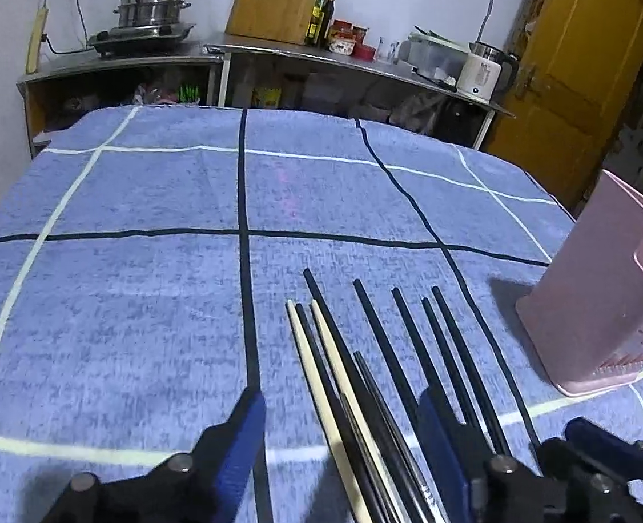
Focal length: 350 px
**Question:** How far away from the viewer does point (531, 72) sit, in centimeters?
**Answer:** 114.6 cm

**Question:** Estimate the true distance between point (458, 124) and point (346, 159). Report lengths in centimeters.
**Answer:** 136.6 cm

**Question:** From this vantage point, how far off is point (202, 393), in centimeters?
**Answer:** 15.5 cm

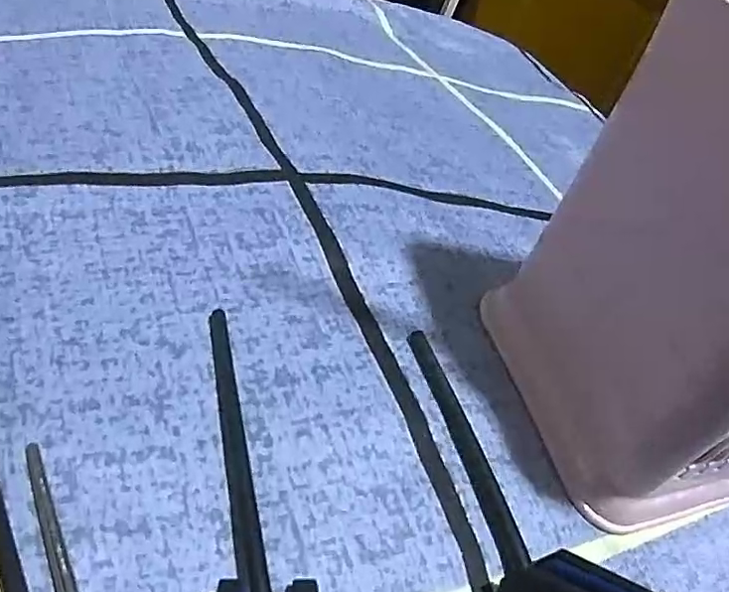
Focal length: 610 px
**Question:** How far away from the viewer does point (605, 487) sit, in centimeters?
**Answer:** 16.6 cm

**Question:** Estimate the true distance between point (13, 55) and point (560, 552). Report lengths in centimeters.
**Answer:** 30.1 cm

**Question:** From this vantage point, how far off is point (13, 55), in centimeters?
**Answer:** 24.5 cm

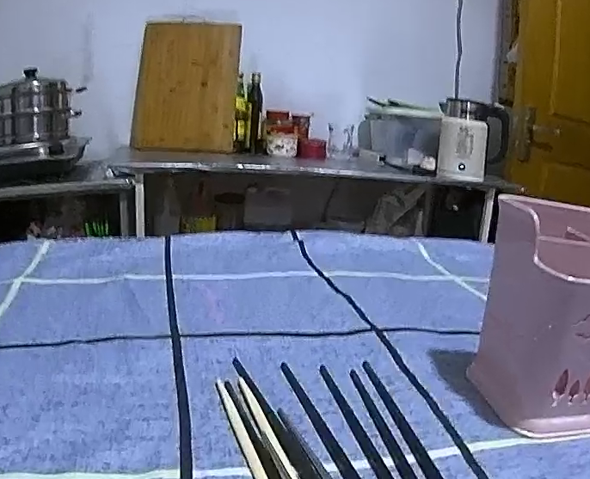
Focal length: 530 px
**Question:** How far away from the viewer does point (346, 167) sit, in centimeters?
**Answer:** 150.3 cm

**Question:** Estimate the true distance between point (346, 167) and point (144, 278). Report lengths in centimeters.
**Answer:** 105.1 cm

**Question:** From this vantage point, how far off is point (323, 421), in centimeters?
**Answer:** 30.3 cm

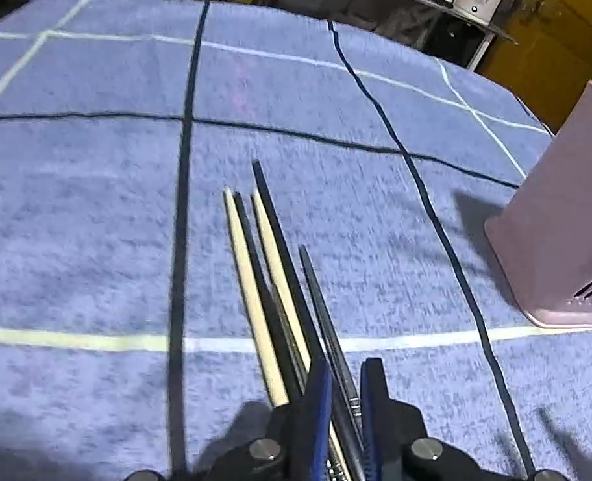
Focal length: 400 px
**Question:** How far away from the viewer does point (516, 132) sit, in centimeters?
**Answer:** 44.6 cm

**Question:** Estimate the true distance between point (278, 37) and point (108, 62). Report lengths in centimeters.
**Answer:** 19.6 cm

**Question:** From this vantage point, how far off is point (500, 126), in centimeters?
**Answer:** 44.3 cm

